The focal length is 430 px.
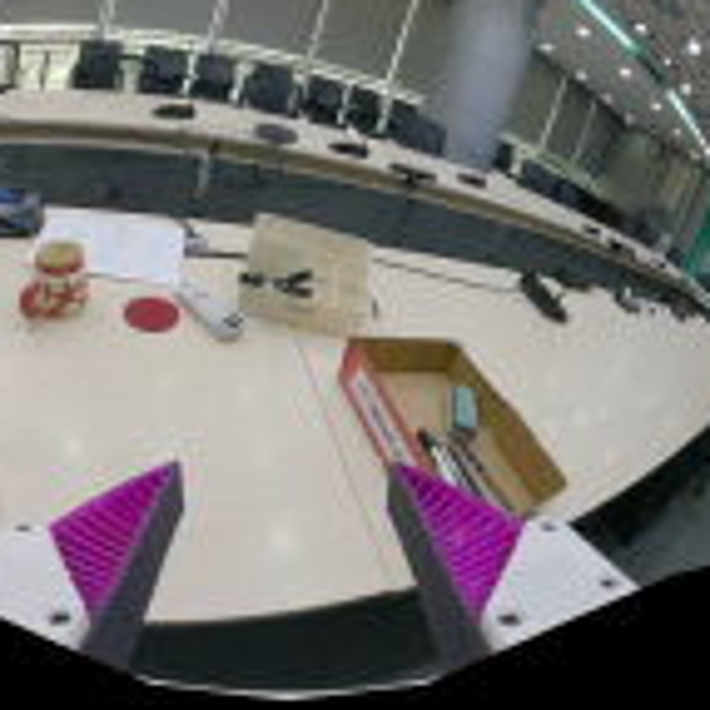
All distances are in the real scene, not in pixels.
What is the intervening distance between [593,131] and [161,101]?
29.406 feet

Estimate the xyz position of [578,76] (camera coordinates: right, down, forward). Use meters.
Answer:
(4.327, -4.758, 5.823)

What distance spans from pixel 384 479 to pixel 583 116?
939.6 cm

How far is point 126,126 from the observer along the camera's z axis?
57.21 inches

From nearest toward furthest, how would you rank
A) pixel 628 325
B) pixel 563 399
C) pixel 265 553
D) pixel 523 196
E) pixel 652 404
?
pixel 265 553
pixel 563 399
pixel 652 404
pixel 628 325
pixel 523 196

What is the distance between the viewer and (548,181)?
383.5cm

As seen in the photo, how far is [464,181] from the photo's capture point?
8.282 ft

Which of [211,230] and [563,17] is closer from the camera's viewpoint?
[211,230]

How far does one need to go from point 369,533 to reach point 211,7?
5.48 metres

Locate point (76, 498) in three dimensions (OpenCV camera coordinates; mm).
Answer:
(-278, 160, 364)

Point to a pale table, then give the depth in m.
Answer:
(230, 424), 0.529 m

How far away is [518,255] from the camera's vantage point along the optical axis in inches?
136.85

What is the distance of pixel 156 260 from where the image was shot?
729mm

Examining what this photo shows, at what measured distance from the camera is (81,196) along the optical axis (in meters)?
1.80

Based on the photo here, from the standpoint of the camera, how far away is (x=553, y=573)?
0.08 m

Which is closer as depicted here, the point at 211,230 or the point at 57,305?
the point at 57,305

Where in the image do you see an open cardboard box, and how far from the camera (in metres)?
(429, 399), 0.712 metres

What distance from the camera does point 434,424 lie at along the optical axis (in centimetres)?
66.8

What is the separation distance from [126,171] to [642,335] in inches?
101.21
